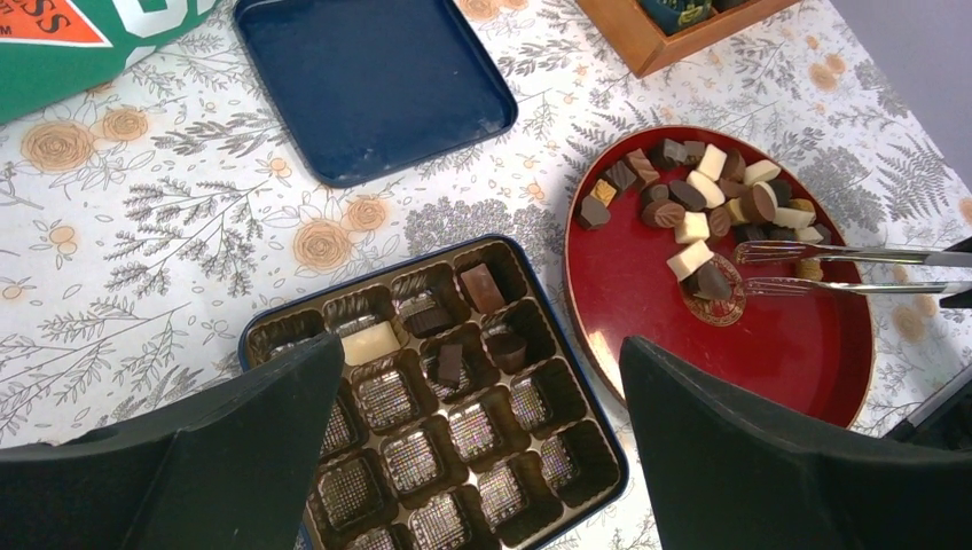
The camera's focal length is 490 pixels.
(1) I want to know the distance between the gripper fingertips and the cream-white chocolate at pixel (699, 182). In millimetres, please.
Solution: 373 millimeters
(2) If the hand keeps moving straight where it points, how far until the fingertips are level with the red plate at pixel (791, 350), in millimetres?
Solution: 150 millimeters
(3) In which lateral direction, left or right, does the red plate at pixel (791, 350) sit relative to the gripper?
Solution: Right
